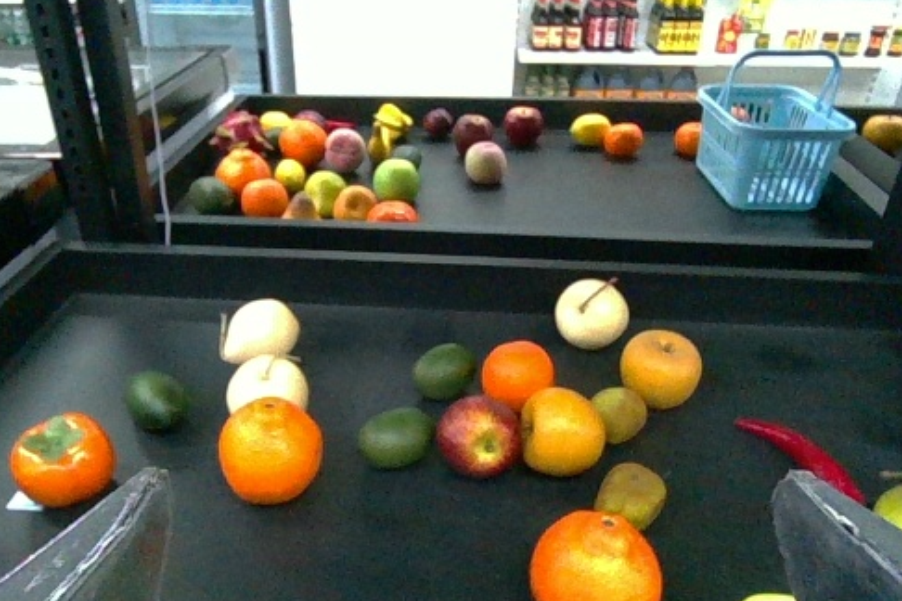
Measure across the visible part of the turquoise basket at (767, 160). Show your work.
Actual span ~ 26.2 cm
Edges: (702, 130), (854, 130)
Span in pixels = 854 - 702 = 152 px
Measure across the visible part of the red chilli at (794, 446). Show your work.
Actual span ~ 12.7 cm
Edges: (749, 418), (859, 487)
Span in pixels = sqrt((859 - 749)**2 + (487 - 418)**2) = 130 px
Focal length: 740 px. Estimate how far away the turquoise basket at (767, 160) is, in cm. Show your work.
Depth = focal length * actual span / span in pixels = 740 * 26.2 / 152 = 127.6 cm
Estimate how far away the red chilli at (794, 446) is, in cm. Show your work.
Depth = focal length * actual span / span in pixels = 740 * 12.7 / 130 = 72.3 cm
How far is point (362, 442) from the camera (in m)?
0.742
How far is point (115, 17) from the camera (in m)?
0.945
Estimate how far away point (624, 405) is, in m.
0.764
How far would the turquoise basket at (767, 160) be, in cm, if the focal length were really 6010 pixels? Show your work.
Depth = focal length * actual span / span in pixels = 6010 * 26.2 / 152 = 1035.9 cm
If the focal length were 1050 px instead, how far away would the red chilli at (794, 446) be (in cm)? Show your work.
Depth = focal length * actual span / span in pixels = 1050 * 12.7 / 130 = 102.6 cm
